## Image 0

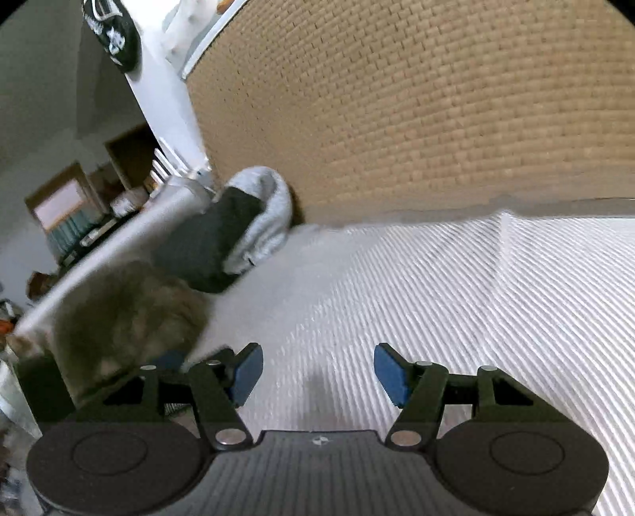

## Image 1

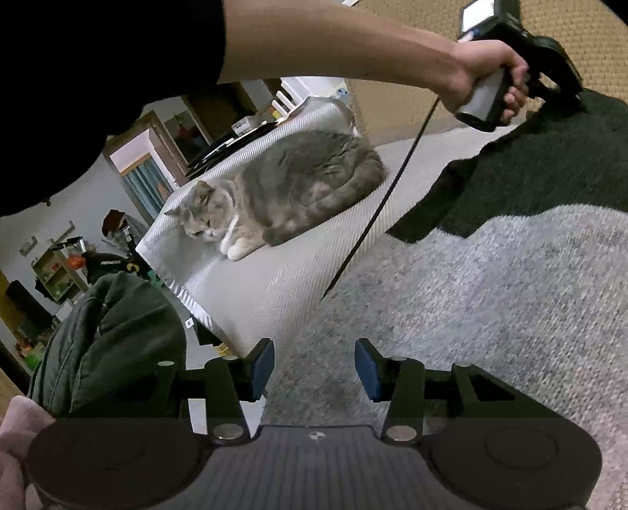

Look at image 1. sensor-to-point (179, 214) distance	51.7 centimeters
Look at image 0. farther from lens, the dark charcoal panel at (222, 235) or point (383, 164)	the dark charcoal panel at (222, 235)
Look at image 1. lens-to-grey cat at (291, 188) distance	47.6 centimeters
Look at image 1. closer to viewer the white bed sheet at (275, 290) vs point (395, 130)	the white bed sheet at (275, 290)
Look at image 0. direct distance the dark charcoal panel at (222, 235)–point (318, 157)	18.3 centimeters
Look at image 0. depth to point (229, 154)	54.7 centimeters
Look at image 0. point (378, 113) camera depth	30.7 centimeters
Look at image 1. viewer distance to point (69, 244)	285.0 centimeters
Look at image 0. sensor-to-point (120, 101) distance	258.8 centimeters
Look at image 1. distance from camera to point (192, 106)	325.9 centimeters
